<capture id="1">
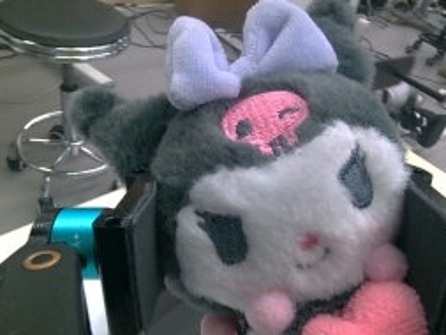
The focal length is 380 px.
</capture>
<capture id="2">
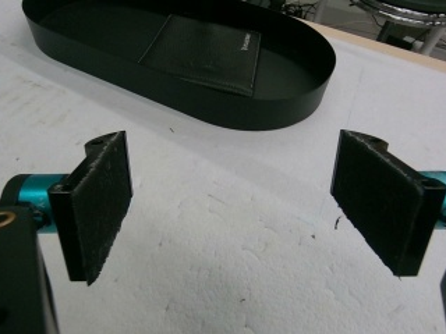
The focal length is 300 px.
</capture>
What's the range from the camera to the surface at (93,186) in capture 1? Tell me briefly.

I'd say 1.226m.

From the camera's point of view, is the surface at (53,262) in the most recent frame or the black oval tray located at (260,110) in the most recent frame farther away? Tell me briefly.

Farther: the black oval tray located at (260,110) in the most recent frame

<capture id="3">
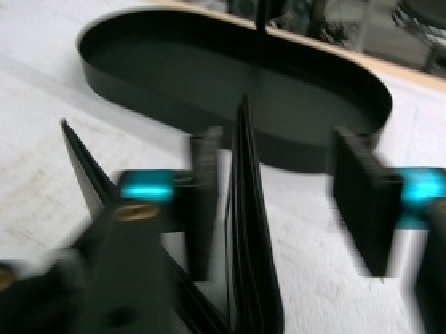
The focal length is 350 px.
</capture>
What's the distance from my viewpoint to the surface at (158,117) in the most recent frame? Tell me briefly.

Approximately 0.290m.

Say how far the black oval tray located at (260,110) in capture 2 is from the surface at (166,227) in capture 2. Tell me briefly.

I'd say 0.105m.

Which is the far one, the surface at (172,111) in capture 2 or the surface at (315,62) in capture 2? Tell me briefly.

The surface at (315,62) in capture 2 is the more distant one.

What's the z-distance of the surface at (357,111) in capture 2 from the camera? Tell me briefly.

Its depth is about 0.261m.

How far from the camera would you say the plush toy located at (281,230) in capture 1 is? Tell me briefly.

Close to 0.083m.

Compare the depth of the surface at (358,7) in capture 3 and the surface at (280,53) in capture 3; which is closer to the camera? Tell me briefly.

The closer one is the surface at (280,53) in capture 3.

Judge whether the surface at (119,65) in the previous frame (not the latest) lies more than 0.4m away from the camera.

no

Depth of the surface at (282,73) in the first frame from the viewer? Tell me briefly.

Roughly 0.102m.

